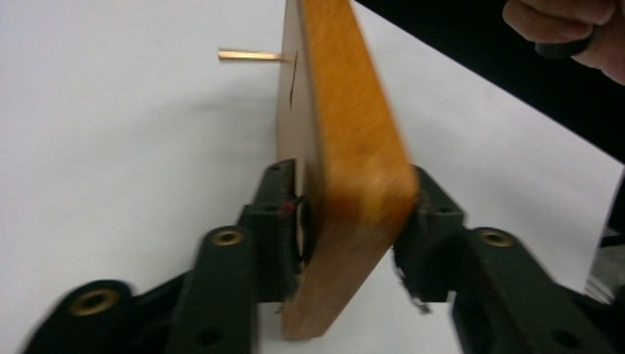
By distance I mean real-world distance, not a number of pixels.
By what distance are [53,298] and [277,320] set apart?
4.10 inches

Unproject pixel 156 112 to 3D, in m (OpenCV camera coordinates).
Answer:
(-0.114, -0.047, 0.233)

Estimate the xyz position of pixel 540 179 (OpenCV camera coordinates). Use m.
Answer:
(0.201, 0.002, 0.281)

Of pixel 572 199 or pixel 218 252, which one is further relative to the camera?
pixel 572 199

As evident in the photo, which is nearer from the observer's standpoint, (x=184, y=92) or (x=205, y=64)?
(x=184, y=92)

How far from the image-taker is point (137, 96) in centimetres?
24.0

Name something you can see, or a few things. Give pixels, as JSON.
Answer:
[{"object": "thin peg", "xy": [249, 56]}]

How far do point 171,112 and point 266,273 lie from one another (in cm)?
19.5

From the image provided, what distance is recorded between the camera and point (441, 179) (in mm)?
254

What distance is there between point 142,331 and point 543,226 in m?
0.28

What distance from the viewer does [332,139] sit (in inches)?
3.01

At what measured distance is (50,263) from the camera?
0.15m

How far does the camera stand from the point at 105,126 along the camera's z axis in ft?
0.71

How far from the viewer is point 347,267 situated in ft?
0.29

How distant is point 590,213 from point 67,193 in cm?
38.1

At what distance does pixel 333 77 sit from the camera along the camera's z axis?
9.1cm

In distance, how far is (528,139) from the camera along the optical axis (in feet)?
1.04
